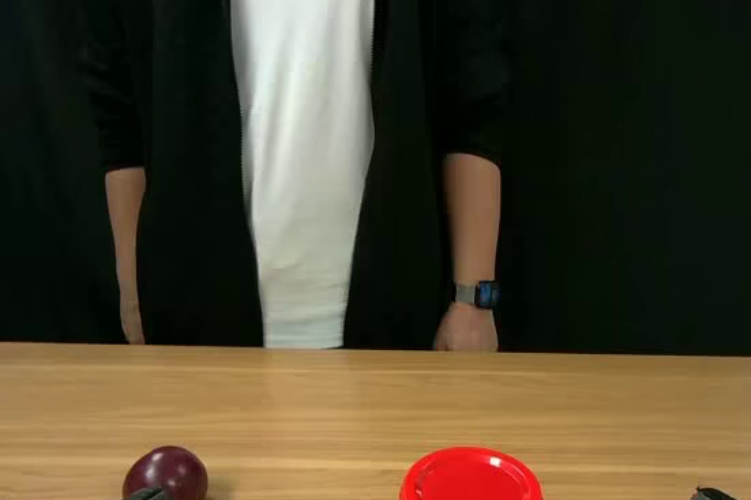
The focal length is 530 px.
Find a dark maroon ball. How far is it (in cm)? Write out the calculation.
Position in the image: (173, 469)
Endpoints: (134, 464), (204, 494)
Span in pixels = sqrt((204 - 134)^2 + (494 - 464)^2) = 76 px
Real span ≈ 5.2 cm
Distance from the camera = focal length * real span / span in pixels = 530 * 5.2 / 76 = 36.3 cm
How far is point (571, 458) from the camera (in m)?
0.45
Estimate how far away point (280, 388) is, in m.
0.56
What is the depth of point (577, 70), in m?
0.72
